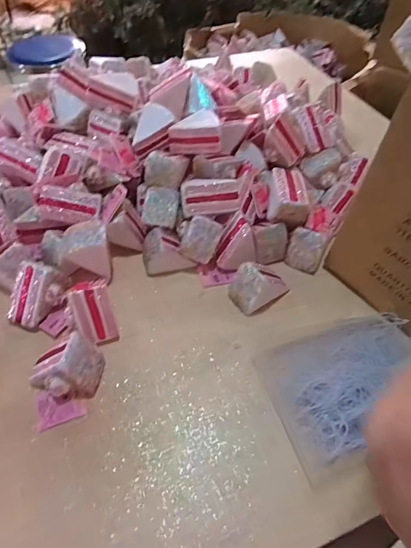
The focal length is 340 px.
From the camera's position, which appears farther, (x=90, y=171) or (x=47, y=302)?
(x=90, y=171)

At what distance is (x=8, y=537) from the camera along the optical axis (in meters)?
0.50

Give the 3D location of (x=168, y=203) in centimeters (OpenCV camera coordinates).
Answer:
(-5.8, -11.3, 55.0)

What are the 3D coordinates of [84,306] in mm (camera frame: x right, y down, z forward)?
(-156, 42, 446)

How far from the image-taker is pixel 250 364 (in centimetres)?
48.1

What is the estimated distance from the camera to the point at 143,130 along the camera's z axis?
578 millimetres

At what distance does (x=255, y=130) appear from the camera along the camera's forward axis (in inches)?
26.79

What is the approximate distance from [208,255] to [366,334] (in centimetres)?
26.2

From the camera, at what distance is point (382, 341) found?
1.600 feet

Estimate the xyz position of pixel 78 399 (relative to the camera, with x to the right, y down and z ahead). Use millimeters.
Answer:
(-162, 160, 441)

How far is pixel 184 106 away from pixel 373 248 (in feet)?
1.39

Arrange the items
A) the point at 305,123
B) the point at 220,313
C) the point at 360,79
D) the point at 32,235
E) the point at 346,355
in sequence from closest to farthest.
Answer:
the point at 346,355 < the point at 220,313 < the point at 32,235 < the point at 305,123 < the point at 360,79

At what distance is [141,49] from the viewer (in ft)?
8.02

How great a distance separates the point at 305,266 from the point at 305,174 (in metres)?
0.20

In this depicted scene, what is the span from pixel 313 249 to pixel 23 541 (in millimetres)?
623

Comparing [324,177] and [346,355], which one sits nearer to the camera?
[346,355]

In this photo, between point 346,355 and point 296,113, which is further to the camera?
point 296,113

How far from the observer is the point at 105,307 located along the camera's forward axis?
45.4cm

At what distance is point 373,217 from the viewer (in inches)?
20.25

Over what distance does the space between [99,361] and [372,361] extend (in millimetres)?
362

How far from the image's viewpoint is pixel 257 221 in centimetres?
59.8

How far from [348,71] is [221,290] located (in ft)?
6.63

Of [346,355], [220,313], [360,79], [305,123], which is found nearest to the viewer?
[346,355]
